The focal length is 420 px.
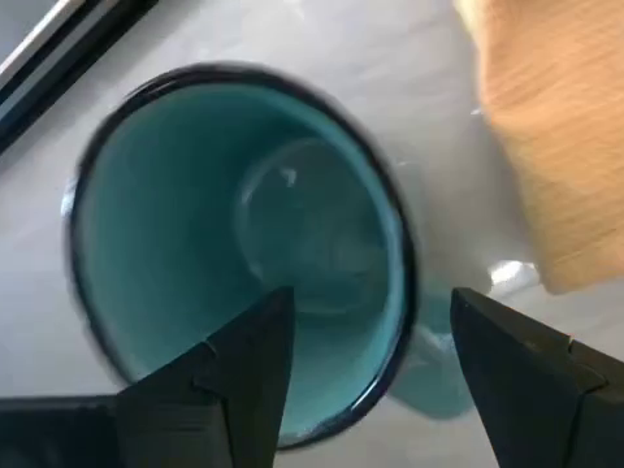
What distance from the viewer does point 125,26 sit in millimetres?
237

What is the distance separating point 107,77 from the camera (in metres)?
0.247

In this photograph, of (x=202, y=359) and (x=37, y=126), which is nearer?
(x=202, y=359)

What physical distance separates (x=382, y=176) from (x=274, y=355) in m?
0.051

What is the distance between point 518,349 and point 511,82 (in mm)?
113

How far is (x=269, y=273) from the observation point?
0.212m

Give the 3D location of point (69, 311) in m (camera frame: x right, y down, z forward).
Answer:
(-0.160, 0.051, 0.290)

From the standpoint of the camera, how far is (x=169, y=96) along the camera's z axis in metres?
0.125

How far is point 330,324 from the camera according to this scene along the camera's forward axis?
199 mm

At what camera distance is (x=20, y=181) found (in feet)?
0.935

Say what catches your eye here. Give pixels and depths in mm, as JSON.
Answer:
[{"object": "handle", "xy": [434, 385], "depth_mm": 207}]

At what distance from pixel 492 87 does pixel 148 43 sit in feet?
0.595

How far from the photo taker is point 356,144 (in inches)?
4.23

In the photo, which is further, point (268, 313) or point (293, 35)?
point (293, 35)

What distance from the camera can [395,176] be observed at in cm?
19.7

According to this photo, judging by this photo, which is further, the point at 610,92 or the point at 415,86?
the point at 415,86

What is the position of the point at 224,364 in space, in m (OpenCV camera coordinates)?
(-0.013, 0.020, 0.066)

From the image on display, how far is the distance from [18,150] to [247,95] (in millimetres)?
228
